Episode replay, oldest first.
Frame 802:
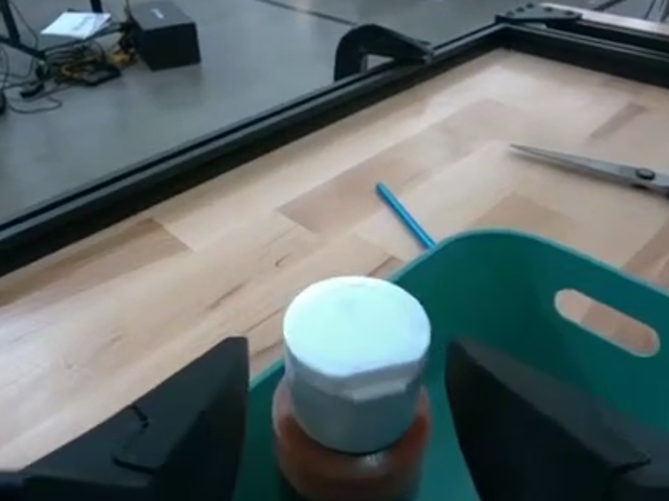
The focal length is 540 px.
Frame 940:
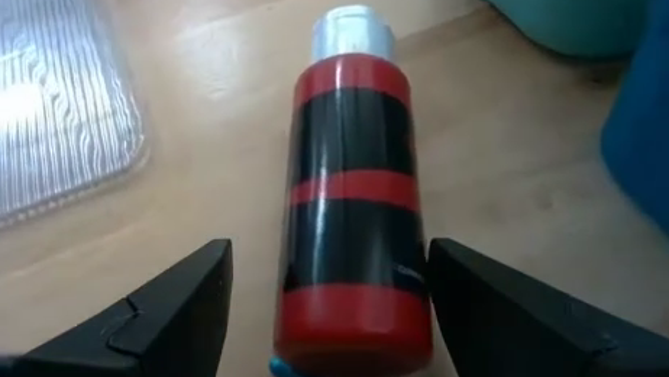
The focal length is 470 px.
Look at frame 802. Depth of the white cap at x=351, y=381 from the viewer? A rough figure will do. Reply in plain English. The camera is separated from the white cap at x=351, y=381 by 9 centimeters.
